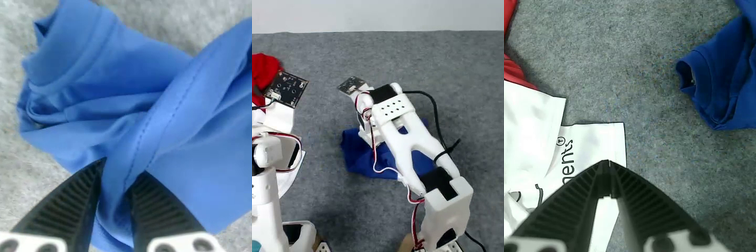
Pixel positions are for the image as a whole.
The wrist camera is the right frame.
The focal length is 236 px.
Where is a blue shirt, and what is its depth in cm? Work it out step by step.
Location: (734, 89)
Edges: (733, 19), (733, 128)
Size in pixels = 128 - 19 = 109 px
Real size ≈ 11.4 cm
Depth = focal length × real size / size in pixels = 236 × 11.4 / 109 = 24.7 cm
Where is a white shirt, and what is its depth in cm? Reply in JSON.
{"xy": [504, 142], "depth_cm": 25.9}
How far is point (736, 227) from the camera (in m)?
0.25
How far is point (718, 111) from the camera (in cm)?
24.9
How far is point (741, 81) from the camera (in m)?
0.24
